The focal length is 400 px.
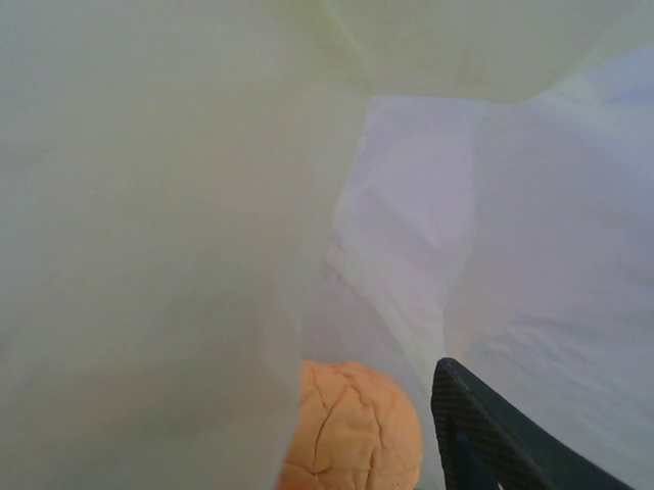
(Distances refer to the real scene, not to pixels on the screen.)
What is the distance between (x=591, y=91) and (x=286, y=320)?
1.345ft

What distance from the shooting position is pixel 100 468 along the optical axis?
0.14m

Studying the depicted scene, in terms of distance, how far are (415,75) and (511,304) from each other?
197mm

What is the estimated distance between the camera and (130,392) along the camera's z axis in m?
0.15

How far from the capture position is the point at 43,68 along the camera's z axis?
0.650ft

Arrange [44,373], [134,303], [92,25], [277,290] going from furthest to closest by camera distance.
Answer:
[92,25] → [277,290] → [134,303] → [44,373]

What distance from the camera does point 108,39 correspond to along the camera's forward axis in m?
0.22

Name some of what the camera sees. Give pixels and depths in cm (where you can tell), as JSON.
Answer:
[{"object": "orange fruit", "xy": [354, 428]}, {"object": "bag", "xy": [184, 204], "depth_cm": 19.5}]

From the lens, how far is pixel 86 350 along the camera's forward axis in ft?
0.50

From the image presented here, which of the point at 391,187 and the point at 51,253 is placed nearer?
the point at 51,253

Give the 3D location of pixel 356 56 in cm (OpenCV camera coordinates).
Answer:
(2.6, -14.4, 30.7)

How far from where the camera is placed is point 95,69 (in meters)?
0.21

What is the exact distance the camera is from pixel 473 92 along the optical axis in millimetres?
347

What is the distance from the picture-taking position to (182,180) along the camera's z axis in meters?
0.20

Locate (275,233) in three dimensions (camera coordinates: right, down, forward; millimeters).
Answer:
(-25, -5, 208)

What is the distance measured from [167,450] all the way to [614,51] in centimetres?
50.0

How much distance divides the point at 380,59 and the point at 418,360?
0.23m

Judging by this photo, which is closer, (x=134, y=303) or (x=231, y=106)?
(x=134, y=303)
